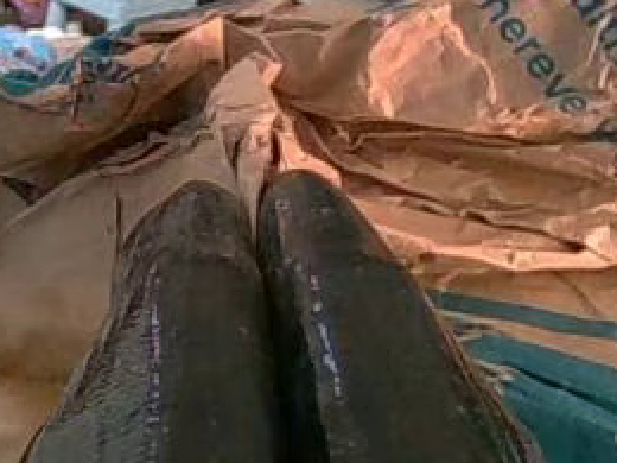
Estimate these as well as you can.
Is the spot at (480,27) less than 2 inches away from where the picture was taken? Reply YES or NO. NO
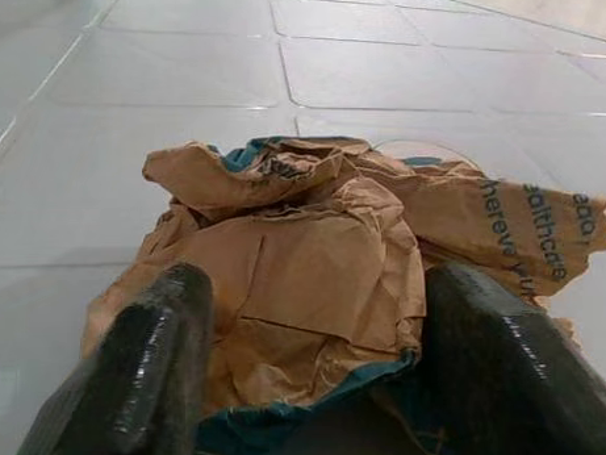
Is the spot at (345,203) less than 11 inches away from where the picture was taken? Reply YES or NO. YES
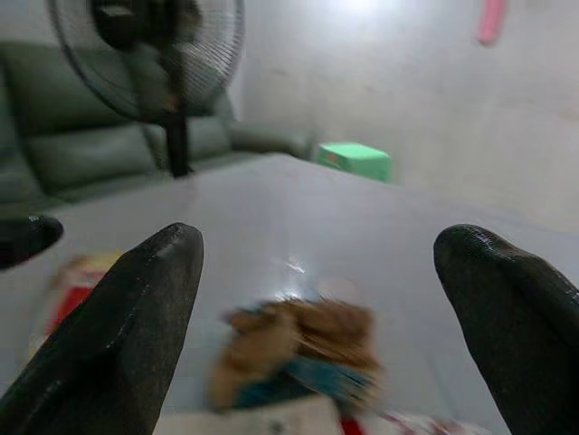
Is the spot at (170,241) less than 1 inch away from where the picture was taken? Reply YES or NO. NO
